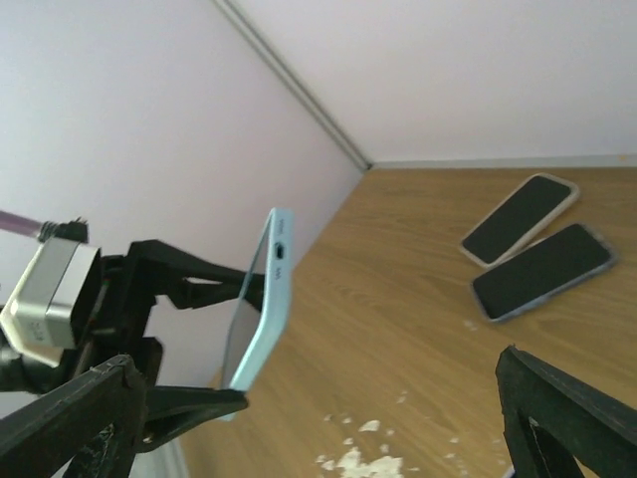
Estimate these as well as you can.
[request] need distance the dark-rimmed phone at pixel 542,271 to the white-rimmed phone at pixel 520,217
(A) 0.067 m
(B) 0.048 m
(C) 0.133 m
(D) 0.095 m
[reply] (D)
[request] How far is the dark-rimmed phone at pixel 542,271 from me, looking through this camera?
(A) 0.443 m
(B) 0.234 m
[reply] (A)
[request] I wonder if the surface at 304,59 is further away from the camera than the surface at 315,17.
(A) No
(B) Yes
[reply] (B)
